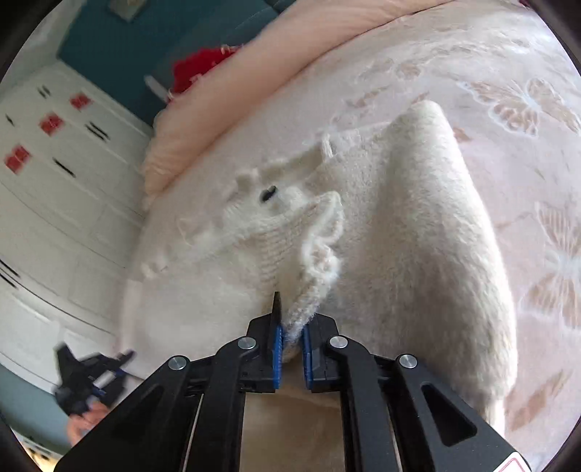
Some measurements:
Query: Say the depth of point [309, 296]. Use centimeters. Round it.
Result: 10 cm or so.
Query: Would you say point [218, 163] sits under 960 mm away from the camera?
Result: yes
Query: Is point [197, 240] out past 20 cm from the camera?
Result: yes
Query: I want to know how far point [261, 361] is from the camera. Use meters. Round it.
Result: It's about 0.07 m away.
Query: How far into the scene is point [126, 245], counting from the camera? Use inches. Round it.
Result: Maybe 45 in.
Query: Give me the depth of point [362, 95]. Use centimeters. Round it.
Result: Roughly 22 cm from the viewpoint.
